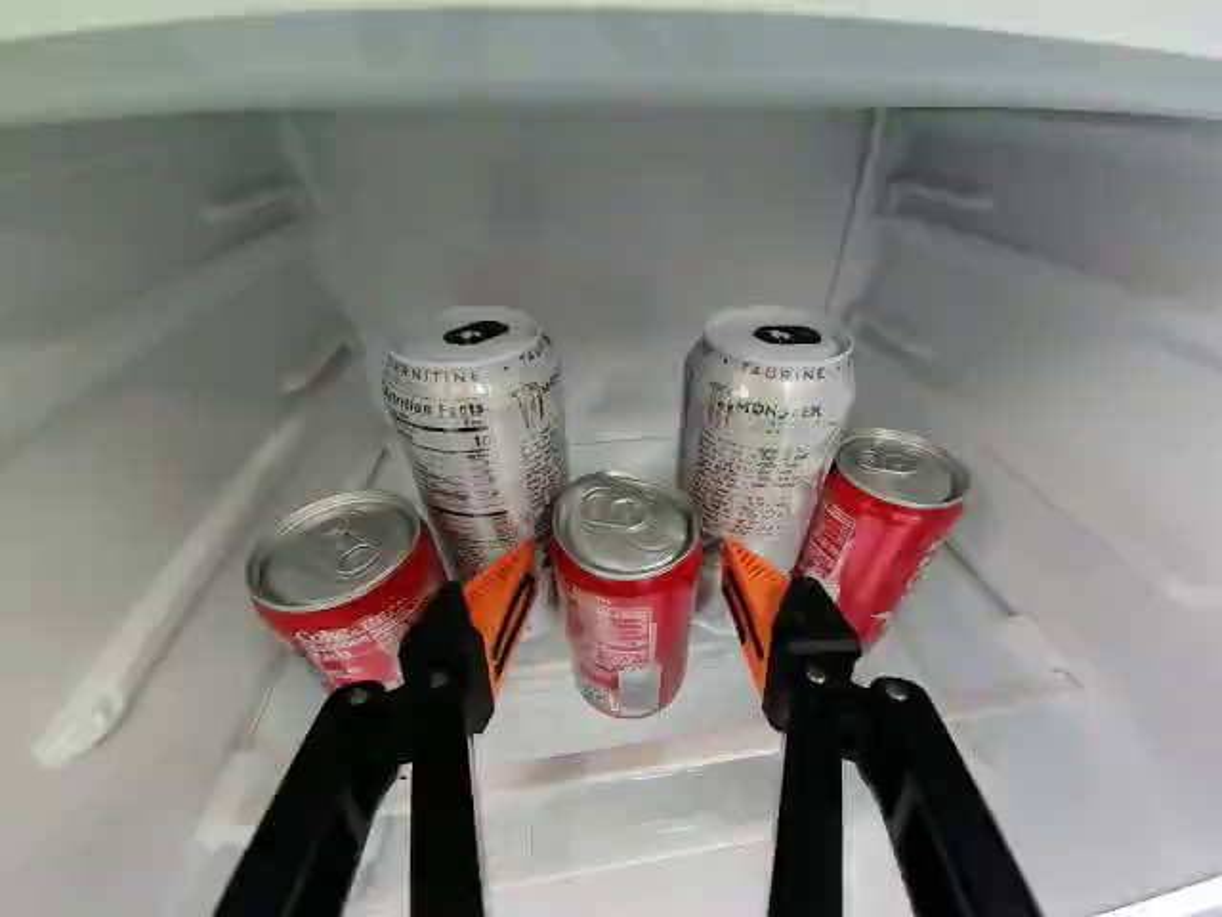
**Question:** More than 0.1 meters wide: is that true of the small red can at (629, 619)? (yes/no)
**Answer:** no

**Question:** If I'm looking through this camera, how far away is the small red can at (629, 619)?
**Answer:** approx. 0.162 meters

